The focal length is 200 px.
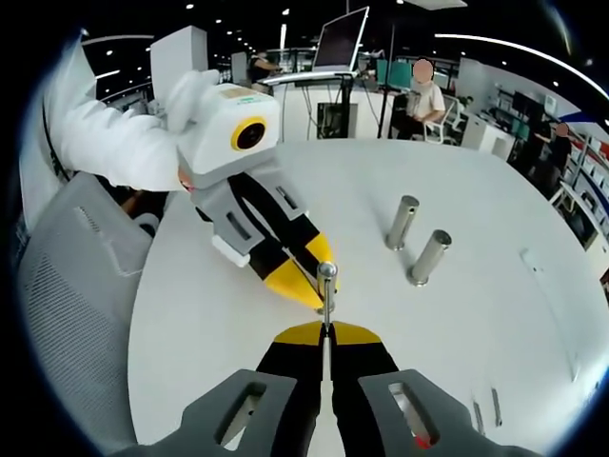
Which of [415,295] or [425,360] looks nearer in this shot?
[425,360]

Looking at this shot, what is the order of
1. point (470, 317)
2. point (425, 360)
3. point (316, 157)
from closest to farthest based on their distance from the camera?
point (425, 360)
point (470, 317)
point (316, 157)

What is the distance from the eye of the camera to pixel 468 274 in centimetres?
19.4

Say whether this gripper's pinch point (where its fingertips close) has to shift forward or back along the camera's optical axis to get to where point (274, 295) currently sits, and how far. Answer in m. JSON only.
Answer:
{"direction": "forward", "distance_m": 0.058}

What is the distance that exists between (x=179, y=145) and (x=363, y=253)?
8.07 inches

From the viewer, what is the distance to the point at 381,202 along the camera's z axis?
28.8 centimetres

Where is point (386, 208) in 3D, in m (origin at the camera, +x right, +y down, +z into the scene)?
(0.101, -0.035, 0.277)

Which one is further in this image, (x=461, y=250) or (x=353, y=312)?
(x=461, y=250)

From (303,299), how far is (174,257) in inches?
7.17

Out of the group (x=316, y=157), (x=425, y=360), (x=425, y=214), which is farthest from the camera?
(x=316, y=157)

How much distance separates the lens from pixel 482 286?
181mm

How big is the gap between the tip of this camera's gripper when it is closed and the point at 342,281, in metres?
0.074

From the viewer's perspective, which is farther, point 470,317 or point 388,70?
point 388,70

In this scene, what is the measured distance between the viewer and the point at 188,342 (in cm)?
14.1

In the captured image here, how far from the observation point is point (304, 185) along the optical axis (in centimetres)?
31.5

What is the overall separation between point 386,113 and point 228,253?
2.139 m

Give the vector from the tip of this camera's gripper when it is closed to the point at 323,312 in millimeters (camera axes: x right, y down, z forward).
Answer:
(2, 8, 43)

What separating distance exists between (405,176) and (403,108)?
2098 mm

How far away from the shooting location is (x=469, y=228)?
0.252 meters

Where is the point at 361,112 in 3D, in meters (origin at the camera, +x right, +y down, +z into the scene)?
(0.441, -1.176, 1.702)

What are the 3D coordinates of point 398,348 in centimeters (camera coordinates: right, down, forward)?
(7.1, 10.0, 14.4)

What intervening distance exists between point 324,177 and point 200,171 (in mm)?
242

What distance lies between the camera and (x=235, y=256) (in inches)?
5.22

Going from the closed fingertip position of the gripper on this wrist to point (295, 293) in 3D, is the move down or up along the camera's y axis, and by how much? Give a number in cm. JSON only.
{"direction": "up", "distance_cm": 1.9}

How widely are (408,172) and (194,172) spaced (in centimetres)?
37.0

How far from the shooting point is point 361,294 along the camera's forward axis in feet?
0.606

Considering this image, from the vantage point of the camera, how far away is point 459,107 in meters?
2.246
